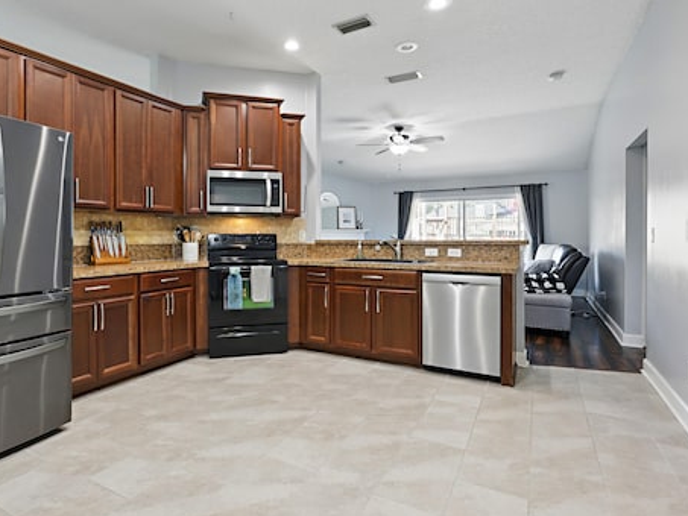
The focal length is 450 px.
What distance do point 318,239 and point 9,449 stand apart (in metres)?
3.15

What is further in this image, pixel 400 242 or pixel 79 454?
pixel 400 242

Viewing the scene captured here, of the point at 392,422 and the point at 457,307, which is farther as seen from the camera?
the point at 457,307

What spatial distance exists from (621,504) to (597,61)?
421 centimetres

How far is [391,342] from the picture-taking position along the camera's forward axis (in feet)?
12.5

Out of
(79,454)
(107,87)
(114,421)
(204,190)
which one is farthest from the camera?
(204,190)

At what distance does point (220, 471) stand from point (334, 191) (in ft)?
31.4

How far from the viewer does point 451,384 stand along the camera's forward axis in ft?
11.1

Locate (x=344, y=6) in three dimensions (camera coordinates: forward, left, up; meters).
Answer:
(3.39, 0.01, 1.92)

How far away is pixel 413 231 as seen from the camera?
1160 centimetres

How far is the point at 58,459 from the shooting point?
6.93 feet

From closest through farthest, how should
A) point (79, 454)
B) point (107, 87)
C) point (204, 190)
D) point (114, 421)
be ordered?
point (79, 454) < point (114, 421) < point (107, 87) < point (204, 190)

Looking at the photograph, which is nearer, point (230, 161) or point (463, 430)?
point (463, 430)

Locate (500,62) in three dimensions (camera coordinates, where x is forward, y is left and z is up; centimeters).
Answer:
(458, -154, 195)

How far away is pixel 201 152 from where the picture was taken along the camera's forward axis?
4089mm

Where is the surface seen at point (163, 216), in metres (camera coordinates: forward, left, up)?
(4.23, 1.75, 0.41)

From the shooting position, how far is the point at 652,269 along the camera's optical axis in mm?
3508

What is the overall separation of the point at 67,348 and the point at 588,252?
938 centimetres

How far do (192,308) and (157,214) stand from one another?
36.9 inches

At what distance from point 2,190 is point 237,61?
9.54 ft

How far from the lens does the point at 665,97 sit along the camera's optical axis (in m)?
3.17

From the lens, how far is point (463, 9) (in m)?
3.51

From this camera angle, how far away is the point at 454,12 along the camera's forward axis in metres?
3.55
